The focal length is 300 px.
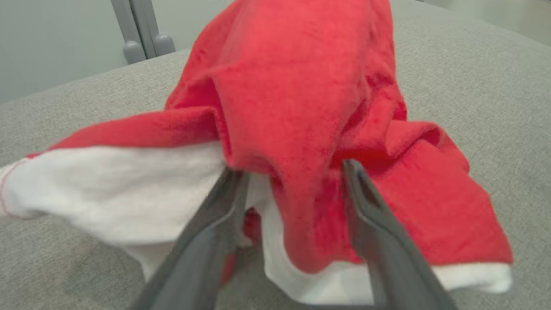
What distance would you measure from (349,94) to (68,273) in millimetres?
166

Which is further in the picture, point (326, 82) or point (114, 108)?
point (114, 108)

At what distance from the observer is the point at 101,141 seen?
0.098 meters

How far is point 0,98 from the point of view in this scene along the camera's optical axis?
54.1 centimetres

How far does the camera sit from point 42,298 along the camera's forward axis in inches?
5.74

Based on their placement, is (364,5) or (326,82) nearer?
(326,82)

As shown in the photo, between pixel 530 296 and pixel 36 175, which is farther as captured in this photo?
pixel 530 296

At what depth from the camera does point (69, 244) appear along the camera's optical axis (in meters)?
0.167

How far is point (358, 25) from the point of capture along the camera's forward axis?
0.356 feet

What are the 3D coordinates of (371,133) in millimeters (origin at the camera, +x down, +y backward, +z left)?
(-9, -117, -38)

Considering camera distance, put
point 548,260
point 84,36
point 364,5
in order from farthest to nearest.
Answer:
point 84,36 → point 548,260 → point 364,5

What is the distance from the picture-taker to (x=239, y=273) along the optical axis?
15.9 centimetres

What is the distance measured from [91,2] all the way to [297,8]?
614mm

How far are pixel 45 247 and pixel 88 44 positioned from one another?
1.832 ft

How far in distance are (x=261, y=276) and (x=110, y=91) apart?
0.235 meters

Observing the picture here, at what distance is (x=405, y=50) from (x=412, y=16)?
162 millimetres

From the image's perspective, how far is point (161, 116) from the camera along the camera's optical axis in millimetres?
99

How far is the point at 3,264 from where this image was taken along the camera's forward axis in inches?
6.18

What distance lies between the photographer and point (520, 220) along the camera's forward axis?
19.8cm

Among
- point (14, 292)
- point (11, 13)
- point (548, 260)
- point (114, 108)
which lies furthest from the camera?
point (11, 13)

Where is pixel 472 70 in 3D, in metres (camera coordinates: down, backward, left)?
(-0.105, -0.355, -0.244)

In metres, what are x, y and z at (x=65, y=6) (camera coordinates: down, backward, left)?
(-0.268, -0.531, 0.379)

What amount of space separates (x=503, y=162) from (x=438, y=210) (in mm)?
175
